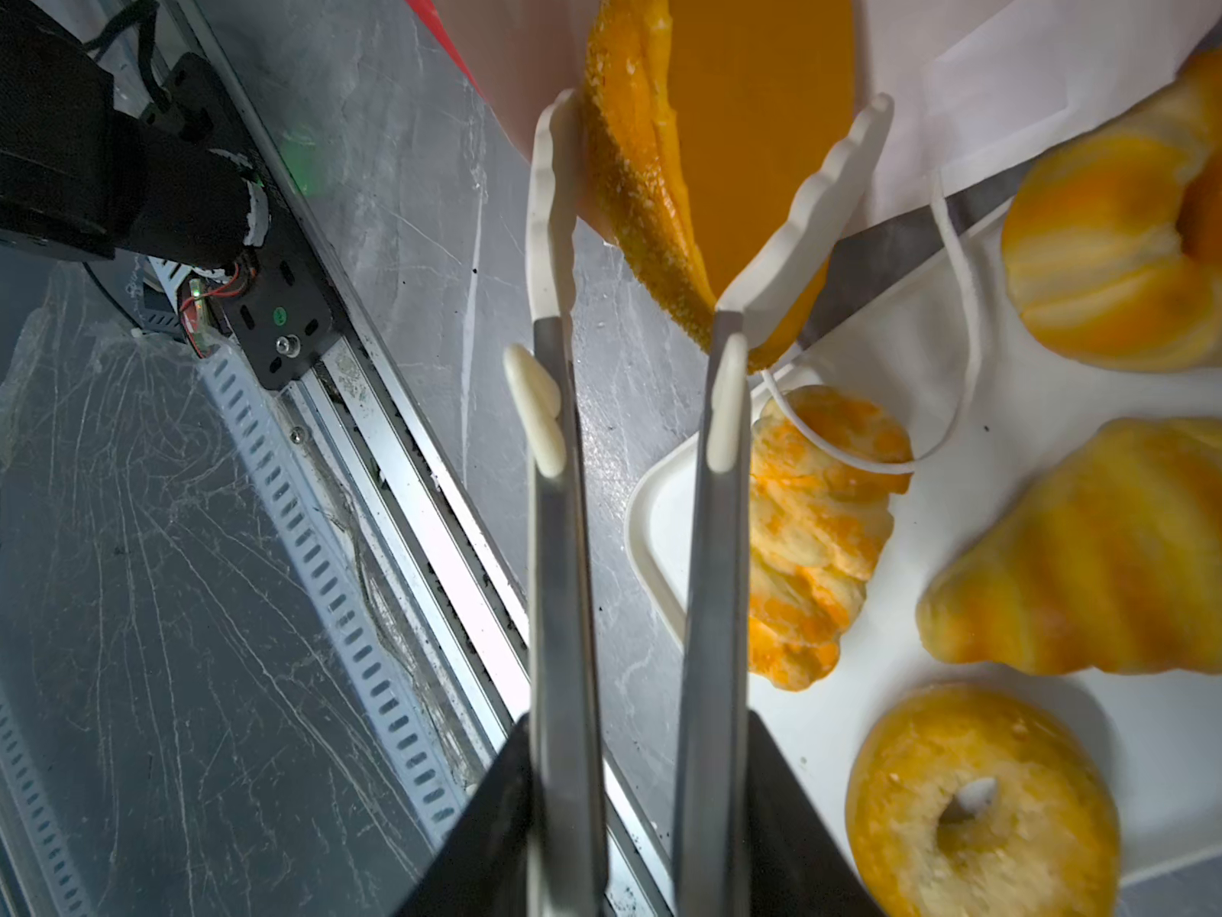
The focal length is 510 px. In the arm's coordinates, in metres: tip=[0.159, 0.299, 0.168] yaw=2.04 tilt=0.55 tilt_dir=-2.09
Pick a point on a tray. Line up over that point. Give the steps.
Tray: pixel (1215, 753)
Where the gripper would land: (629, 736)
Error right in the image ~ 0.175 m
Error up in the image ~ -0.060 m
Image right, in the arm's axes = (cos(yaw), sin(yaw)) = (cos(2.04), sin(2.04)) = (-0.452, 0.892)
Image up, in the arm's axes = (-sin(yaw), cos(yaw)) = (-0.892, -0.452)
Move = error right * image right + error up * image up = 0.175 * (-0.452, 0.892) + (-0.060) * (-0.892, -0.452) = (-0.026, 0.183) m
Goal = tip + move = (0.159, 0.299) + (-0.026, 0.183) = (0.133, 0.482) m
Distance to move = sqrt((-0.026)**2 + 0.183**2) = 0.185 m
Lined up before the move (within 0.02 m)? 0.185 >= 0.02, so no
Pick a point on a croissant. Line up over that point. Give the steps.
Croissant: pixel (1159, 558)
Where the gripper would land: (629, 736)
Error right in the image ~ 0.133 m
Error up in the image ~ 0.015 m
Image right, in the arm's axes = (cos(yaw), sin(yaw)) = (cos(2.04), sin(2.04)) = (-0.452, 0.892)
Image up, in the arm's axes = (-sin(yaw), cos(yaw)) = (-0.892, -0.452)
Move = error right * image right + error up * image up = 0.133 * (-0.452, 0.892) + 0.015 * (-0.892, -0.452) = (-0.073, 0.112) m
Goal = tip + move = (0.159, 0.299) + (-0.073, 0.112) = (0.086, 0.411) m
Distance to move = sqrt((-0.073)**2 + 0.112**2) = 0.134 m
Lined up before the move (within 0.02 m)? 0.134 >= 0.02, so no
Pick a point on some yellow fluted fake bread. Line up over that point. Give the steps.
Yellow fluted fake bread: pixel (1169, 227)
Where the gripper would land: (629, 736)
Error right in the image ~ 0.131 m
Error up in the image ~ 0.108 m
Image right, in the arm's axes = (cos(yaw), sin(yaw)) = (cos(2.04), sin(2.04)) = (-0.452, 0.892)
Image up, in the arm's axes = (-sin(yaw), cos(yaw)) = (-0.892, -0.452)
Move = error right * image right + error up * image up = 0.131 * (-0.452, 0.892) + 0.108 * (-0.892, -0.452) = (-0.156, 0.068) m
Goal = tip + move = (0.159, 0.299) + (-0.156, 0.068) = (0.003, 0.367) m
Distance to move = sqrt((-0.156)**2 + 0.068**2) = 0.170 m
Lined up before the move (within 0.02 m)? 0.170 >= 0.02, so no
